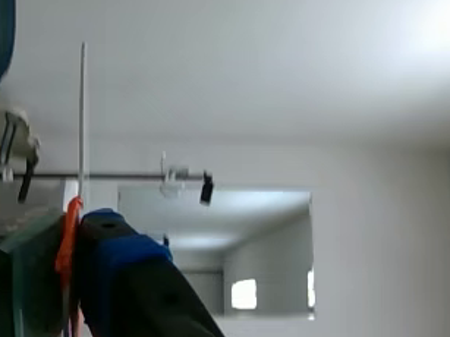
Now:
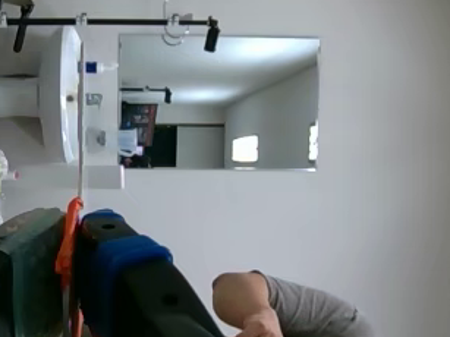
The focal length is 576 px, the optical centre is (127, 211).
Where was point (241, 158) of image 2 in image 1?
[240, 306]
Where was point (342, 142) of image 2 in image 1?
[339, 289]
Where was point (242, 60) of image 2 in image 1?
[237, 211]
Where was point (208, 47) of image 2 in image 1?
[204, 198]
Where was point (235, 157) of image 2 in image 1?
[234, 303]
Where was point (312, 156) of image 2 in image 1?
[311, 302]
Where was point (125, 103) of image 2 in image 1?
hidden
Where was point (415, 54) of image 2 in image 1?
[403, 204]
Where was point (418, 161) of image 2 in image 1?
[417, 308]
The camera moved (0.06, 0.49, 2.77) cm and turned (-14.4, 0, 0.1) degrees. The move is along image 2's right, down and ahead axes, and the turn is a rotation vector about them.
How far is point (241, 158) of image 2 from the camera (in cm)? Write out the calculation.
In image 1: (240, 306)
Lens distortion: small
Corrected for the turn = (240, 306) rotated by (14.4, 0, -0.1) degrees = (239, 160)
Parallax in x = 239 - 241 = -2 px, too small to triangulate
Estimated depth ≈ 278.9 cm
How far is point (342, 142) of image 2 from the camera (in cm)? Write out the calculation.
In image 1: (339, 289)
Lens distortion: small
Corrected for the turn = (339, 289) rotated by (14.4, 0, -0.1) degrees = (339, 143)
Parallax in x = 339 - 342 = -3 px, too small to triangulate
Estimated depth ≈ 245.4 cm
